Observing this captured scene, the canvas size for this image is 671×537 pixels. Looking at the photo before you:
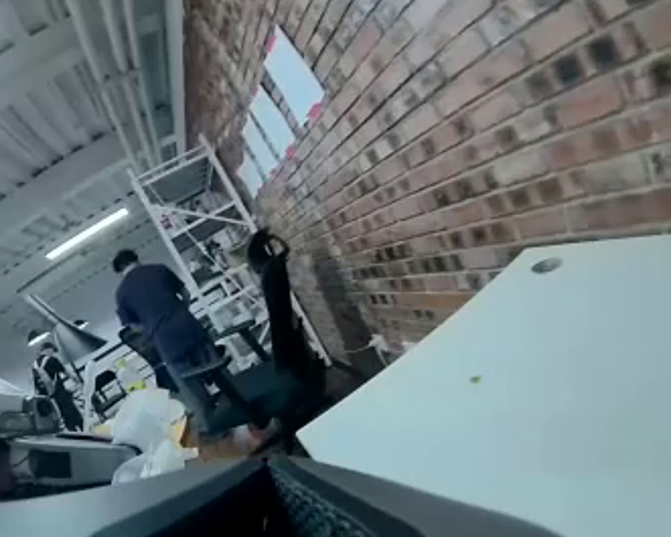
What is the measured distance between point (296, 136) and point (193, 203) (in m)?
1.909

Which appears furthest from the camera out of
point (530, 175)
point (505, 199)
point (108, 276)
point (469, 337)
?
point (108, 276)

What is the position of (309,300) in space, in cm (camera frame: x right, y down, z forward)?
(-17.6, 22.0, 206.9)

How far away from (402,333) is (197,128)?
2.126 meters

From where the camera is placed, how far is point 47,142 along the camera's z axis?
2.024 meters

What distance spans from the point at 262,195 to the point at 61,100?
205.0 centimetres

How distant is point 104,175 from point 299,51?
3.035 m

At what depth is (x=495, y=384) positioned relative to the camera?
12.97 inches

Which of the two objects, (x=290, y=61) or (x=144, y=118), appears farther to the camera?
(x=144, y=118)

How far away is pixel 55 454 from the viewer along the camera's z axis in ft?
0.422

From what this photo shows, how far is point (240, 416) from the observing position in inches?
46.95

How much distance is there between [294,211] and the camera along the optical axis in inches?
61.63

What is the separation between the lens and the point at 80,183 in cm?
248.8

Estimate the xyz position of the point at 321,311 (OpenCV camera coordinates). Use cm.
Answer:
(-8.7, 27.4, 195.7)

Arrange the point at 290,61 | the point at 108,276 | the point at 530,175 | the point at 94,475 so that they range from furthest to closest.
1. the point at 108,276
2. the point at 290,61
3. the point at 530,175
4. the point at 94,475

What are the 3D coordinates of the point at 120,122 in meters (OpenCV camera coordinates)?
(-1.735, -1.310, 2.070)

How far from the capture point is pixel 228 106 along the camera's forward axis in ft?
4.982

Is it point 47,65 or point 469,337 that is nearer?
point 469,337

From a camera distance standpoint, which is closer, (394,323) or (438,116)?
(438,116)

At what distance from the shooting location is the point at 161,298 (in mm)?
1653

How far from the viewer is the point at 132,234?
3.818 metres

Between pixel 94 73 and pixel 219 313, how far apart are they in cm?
188.8

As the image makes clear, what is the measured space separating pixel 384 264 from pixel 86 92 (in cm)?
282.6
